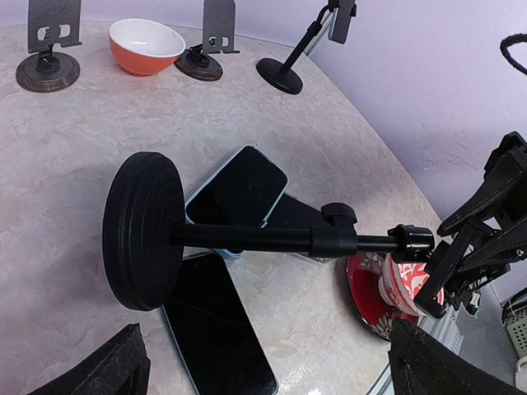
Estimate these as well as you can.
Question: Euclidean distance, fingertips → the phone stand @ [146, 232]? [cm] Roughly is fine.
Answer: approx. 10 cm

